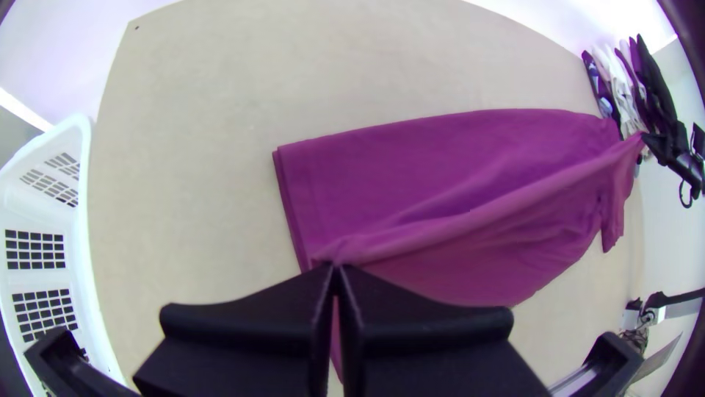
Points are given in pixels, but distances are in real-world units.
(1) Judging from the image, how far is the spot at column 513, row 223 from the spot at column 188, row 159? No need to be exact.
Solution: Straight line: 29 cm.
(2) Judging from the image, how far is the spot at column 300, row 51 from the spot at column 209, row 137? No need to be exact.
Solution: Straight line: 12 cm.
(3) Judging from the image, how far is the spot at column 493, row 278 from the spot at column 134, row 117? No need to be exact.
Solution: Straight line: 38 cm.
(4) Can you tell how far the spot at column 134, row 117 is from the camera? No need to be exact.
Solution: Estimated at 18 cm.
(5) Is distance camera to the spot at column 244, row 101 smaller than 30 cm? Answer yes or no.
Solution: yes
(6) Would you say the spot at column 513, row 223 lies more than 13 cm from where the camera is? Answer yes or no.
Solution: yes
